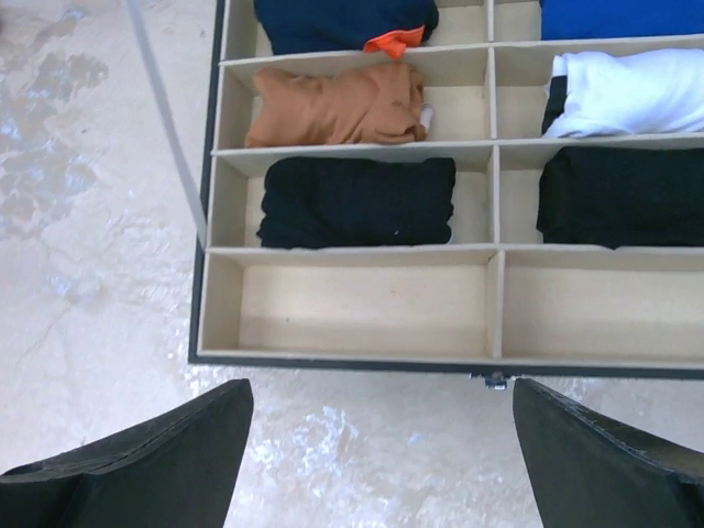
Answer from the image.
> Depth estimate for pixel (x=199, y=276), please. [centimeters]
Around 27.9 centimeters.
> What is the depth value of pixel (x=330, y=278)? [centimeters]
It's about 30.8 centimeters away.
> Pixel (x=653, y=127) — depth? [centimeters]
Around 23.0 centimeters.
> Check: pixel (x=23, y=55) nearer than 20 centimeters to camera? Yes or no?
No.
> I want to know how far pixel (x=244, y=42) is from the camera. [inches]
It's roughly 12.5 inches from the lens.
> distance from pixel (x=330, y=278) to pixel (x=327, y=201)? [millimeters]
It's about 63 millimeters.
